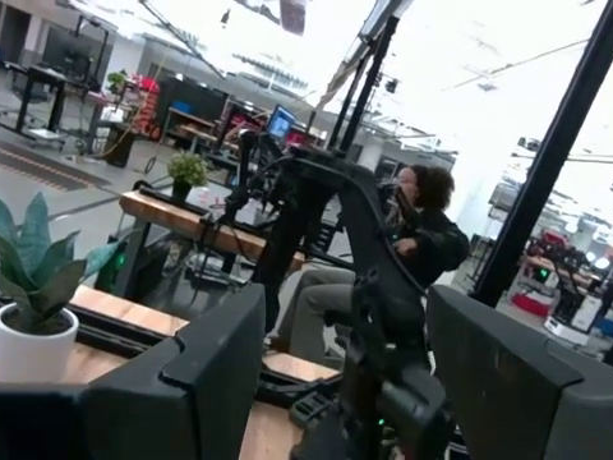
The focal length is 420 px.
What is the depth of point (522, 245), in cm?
66.7
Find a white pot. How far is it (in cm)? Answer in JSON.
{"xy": [27, 358], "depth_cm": 53.5}
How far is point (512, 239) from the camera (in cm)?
66.7
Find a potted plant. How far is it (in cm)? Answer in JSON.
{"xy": [187, 165], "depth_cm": 193.1}
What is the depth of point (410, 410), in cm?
40.8
